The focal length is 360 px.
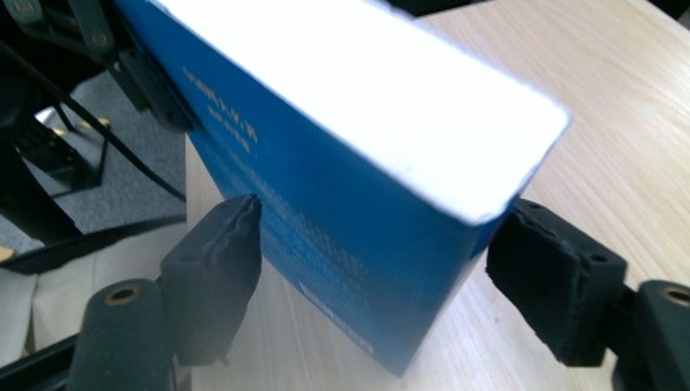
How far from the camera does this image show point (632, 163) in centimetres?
32.6

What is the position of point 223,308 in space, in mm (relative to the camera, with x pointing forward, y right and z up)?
(74, -25, -24)

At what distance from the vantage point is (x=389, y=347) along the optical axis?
0.634ft

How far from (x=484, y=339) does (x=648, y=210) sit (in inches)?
7.34

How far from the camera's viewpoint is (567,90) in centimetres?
38.3

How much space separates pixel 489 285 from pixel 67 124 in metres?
1.709

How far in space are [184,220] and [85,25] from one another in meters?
0.388

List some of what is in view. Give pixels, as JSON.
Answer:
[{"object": "book", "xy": [342, 163]}]

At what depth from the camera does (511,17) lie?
18.13 inches

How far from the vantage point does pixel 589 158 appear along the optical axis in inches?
13.14

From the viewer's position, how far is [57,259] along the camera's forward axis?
19.43 inches

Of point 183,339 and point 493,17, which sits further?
point 493,17

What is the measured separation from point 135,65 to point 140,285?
0.119m

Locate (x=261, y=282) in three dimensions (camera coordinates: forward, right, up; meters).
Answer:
(0.301, -0.071, -0.075)

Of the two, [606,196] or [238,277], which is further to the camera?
[606,196]

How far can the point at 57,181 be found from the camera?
1282 mm

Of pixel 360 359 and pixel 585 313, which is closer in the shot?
pixel 585 313

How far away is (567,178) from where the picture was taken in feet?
1.066
